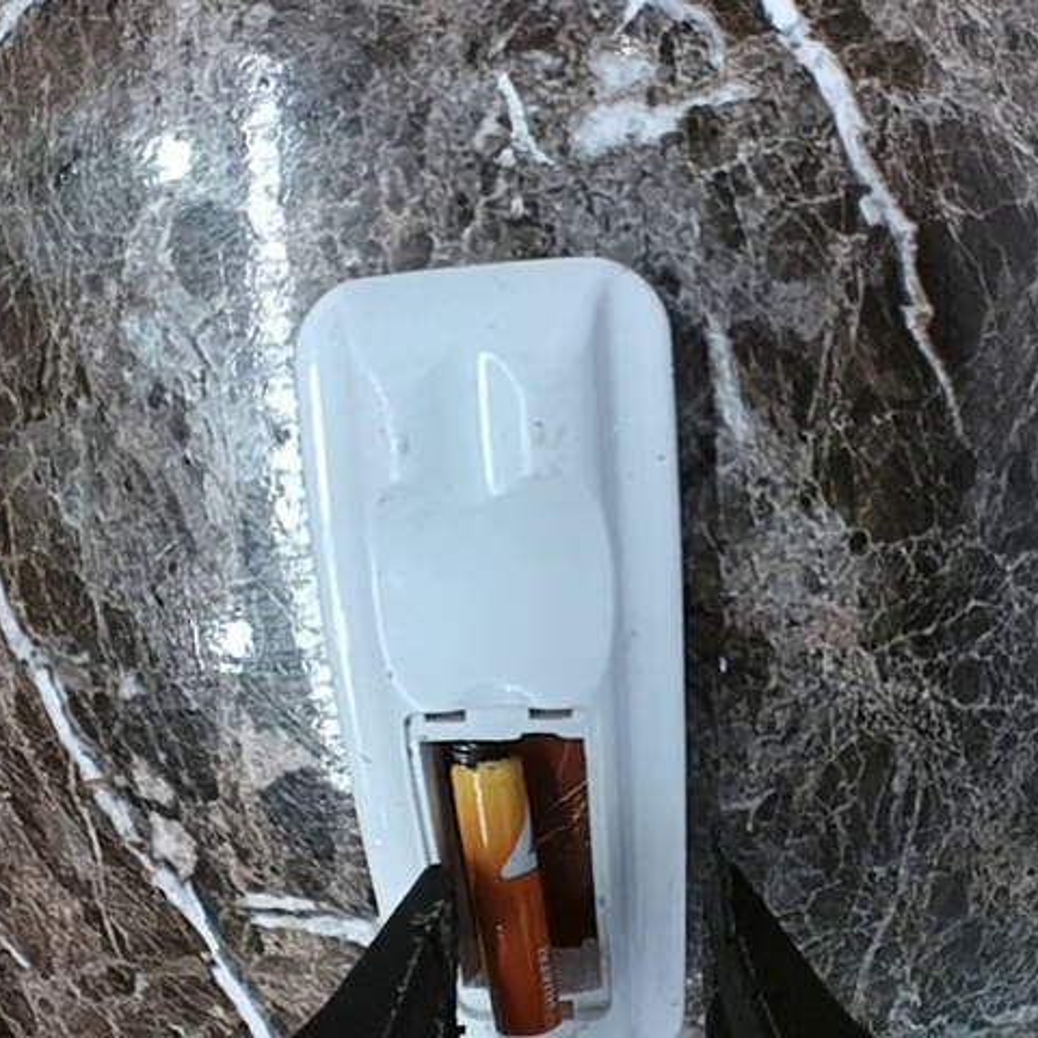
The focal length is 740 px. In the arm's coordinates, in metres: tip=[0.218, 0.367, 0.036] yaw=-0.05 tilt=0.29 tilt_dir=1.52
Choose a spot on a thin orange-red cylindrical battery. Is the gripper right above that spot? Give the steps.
Thin orange-red cylindrical battery: at (489, 794)
Where the gripper would land: (579, 894)
Error right in the picture ≈ -0.011 m
Error up in the picture ≈ 0.018 m
Picture right, in the arm's axes = (cos(yaw), sin(yaw)) = (cos(-0.05), sin(-0.05)) = (0.999, -0.050)
Picture up, in the arm's axes = (-sin(yaw), cos(yaw)) = (0.050, 0.999)
Move = error right * picture right + error up * picture up = -0.011 * (0.999, -0.050) + 0.018 * (0.050, 0.999) = (-0.010, 0.019) m
New position = tip + move = (0.218, 0.367) + (-0.010, 0.019) = (0.208, 0.386) m
Distance to move = sqrt((-0.010)^2 + 0.019^2) = 0.021 m
Lined up (within 0.02 m)? 0.021 >= 0.02, so no
